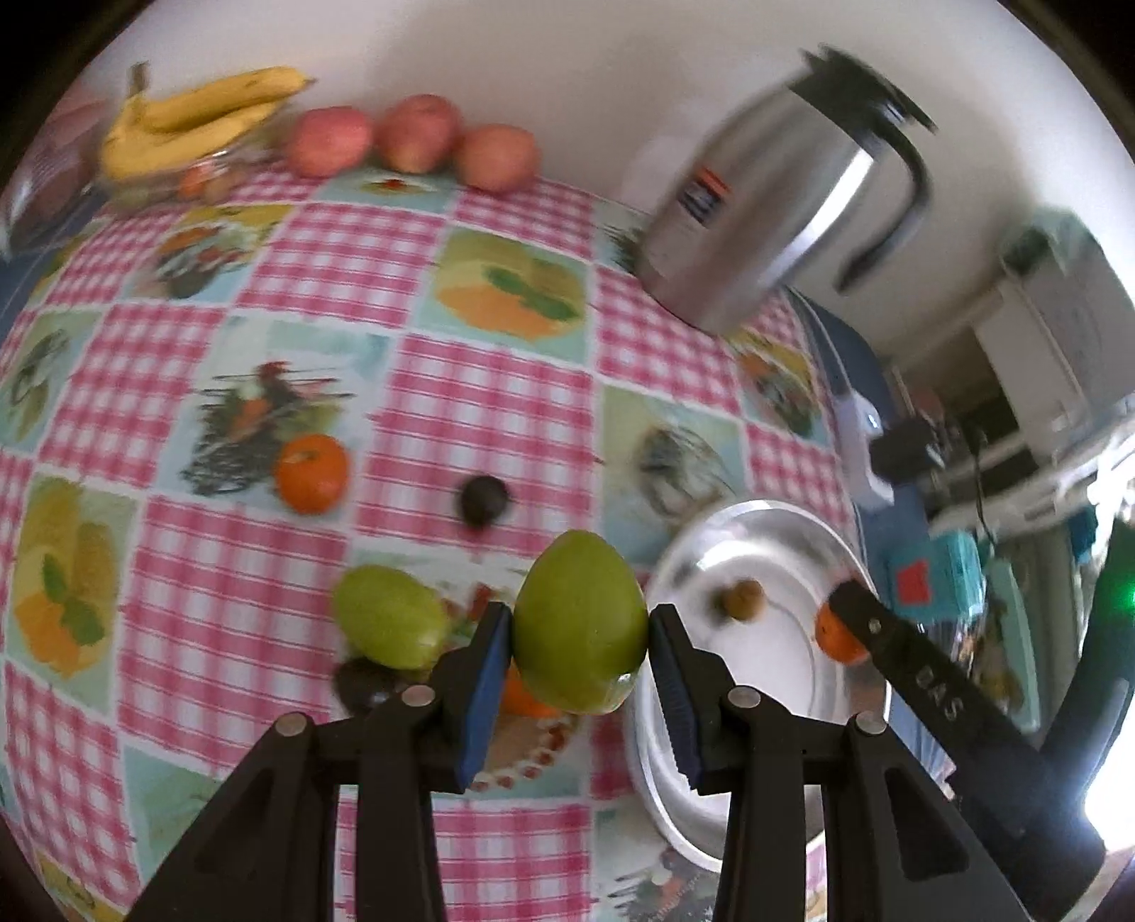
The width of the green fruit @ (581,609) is 1.4 inches.
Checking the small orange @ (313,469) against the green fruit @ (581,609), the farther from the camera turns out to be the small orange.
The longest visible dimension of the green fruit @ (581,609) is 1.9 inches.
